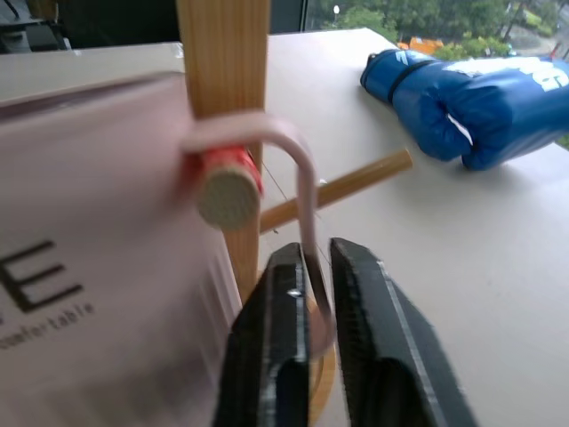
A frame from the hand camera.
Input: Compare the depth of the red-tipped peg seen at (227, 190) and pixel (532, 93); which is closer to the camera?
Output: That would be the red-tipped peg seen at (227, 190).
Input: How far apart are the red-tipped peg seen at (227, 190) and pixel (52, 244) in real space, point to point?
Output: It comes to 34 millimeters.
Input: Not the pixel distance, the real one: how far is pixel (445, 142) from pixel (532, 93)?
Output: Around 91 millimeters, point to point.
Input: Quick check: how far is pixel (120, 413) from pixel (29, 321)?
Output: Close to 40 millimeters.
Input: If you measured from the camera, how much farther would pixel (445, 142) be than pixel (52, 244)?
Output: Roughly 317 millimeters.
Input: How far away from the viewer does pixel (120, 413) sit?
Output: Depth: 93 millimeters.
